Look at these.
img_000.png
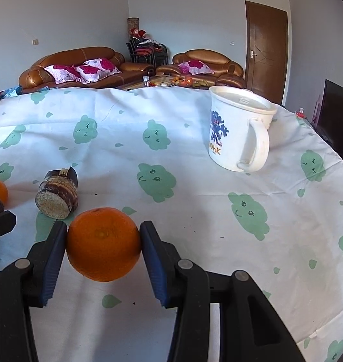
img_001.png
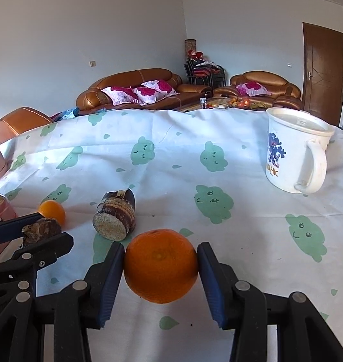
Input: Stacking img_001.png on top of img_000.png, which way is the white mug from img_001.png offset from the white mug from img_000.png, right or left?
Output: right
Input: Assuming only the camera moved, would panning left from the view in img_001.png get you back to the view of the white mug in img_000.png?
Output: no
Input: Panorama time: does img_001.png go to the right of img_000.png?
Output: no
